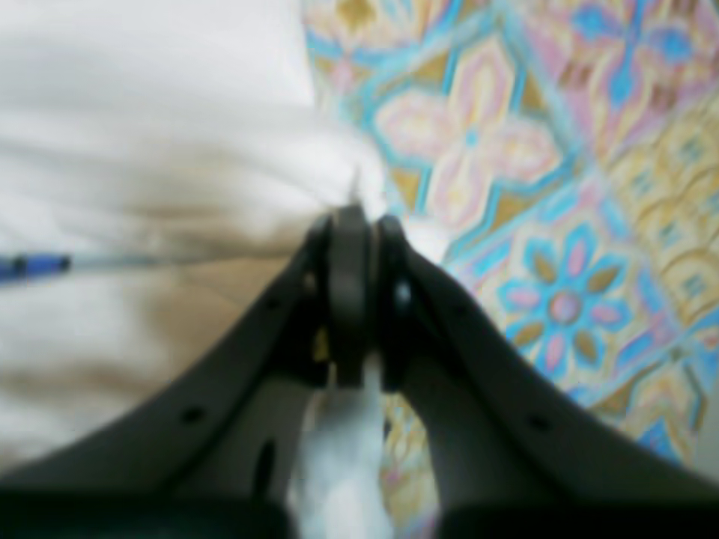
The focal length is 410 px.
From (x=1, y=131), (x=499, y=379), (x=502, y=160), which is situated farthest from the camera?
(x=502, y=160)

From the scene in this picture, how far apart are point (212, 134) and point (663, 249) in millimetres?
206

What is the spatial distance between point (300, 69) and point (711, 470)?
10.96 inches

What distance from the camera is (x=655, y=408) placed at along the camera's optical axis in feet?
0.650

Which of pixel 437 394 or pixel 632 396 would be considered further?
pixel 632 396

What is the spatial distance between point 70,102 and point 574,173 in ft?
0.668

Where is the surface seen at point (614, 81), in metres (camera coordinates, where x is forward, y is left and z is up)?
(0.186, -0.117, 0.086)

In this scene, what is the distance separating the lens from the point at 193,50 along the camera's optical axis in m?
0.150

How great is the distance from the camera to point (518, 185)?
18.3 centimetres

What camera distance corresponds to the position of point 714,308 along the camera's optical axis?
19.8cm

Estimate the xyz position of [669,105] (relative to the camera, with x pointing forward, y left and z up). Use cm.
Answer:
(19.0, -14.6, 7.7)

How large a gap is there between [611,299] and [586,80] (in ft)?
0.331

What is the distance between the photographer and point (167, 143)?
14.6cm

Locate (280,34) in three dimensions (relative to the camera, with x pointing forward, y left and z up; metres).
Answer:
(0.162, 0.031, 0.092)

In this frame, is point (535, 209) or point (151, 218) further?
point (535, 209)

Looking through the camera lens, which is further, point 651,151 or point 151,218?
point 651,151

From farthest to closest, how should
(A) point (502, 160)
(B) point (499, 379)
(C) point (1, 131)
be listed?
(A) point (502, 160) → (C) point (1, 131) → (B) point (499, 379)

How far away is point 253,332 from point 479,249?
129mm

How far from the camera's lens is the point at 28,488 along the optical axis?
0.043m

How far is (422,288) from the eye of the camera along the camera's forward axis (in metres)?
0.088

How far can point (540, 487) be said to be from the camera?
48 mm

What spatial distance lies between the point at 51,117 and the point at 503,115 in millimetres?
176

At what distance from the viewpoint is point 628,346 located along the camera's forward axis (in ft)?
0.634
